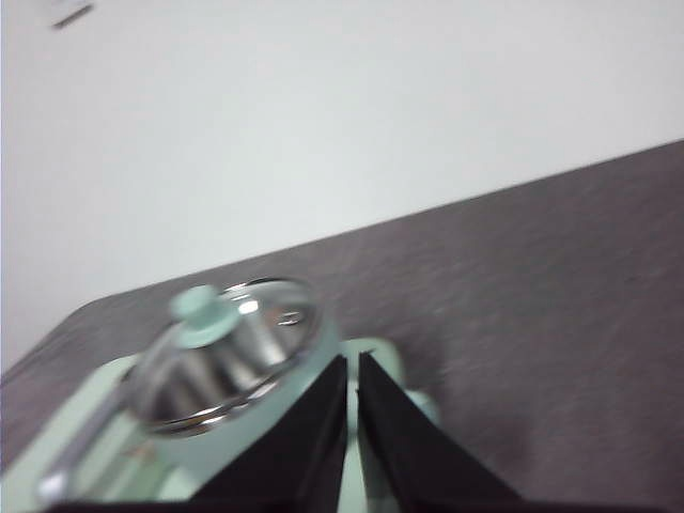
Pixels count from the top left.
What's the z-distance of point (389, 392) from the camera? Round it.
Approx. 10cm
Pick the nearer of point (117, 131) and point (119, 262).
Point (117, 131)
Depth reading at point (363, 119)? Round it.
Approx. 72cm
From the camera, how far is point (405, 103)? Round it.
Approx. 69cm
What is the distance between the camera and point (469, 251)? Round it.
Approx. 61cm
